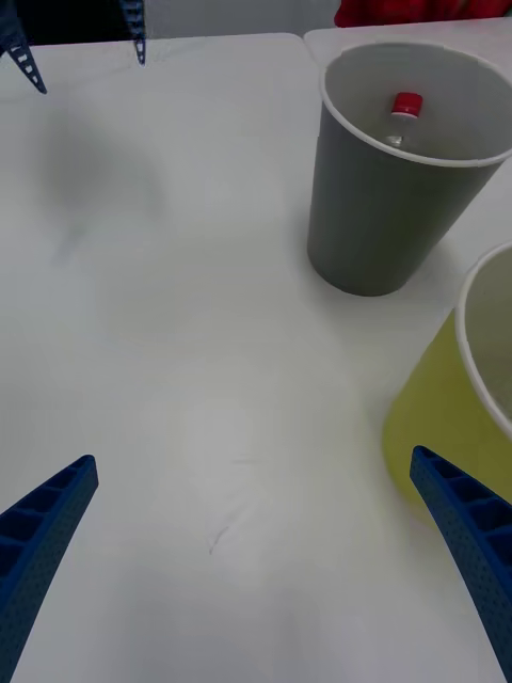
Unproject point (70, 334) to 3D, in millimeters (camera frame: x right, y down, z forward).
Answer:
(-205, -12, 475)

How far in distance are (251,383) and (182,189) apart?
32.7 cm

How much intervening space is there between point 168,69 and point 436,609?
36.05 inches

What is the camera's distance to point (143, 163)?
639 mm

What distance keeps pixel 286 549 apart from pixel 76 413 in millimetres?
248

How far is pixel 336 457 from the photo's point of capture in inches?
17.45

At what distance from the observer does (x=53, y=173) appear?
1.974 ft

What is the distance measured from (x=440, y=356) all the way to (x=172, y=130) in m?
0.590

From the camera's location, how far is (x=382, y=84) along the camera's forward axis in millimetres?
477

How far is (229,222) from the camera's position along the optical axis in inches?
23.69

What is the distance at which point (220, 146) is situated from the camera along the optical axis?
68.3 centimetres

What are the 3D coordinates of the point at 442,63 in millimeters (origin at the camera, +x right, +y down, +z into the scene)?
(210, -311, 457)

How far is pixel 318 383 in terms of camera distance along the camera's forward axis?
0.486 metres

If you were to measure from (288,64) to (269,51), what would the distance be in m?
0.058

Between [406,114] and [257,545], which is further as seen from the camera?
[406,114]

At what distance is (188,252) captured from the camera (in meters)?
0.563

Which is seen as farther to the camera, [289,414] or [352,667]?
[289,414]

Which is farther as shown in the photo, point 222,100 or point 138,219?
point 222,100

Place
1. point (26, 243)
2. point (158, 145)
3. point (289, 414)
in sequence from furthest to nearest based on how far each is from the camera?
point (158, 145), point (26, 243), point (289, 414)

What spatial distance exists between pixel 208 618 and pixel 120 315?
0.327 m

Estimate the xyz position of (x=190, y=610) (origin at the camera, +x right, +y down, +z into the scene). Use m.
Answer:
(-0.053, 0.231, 0.360)

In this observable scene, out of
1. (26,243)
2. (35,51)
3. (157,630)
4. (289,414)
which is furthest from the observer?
(35,51)

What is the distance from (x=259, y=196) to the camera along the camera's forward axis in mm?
635
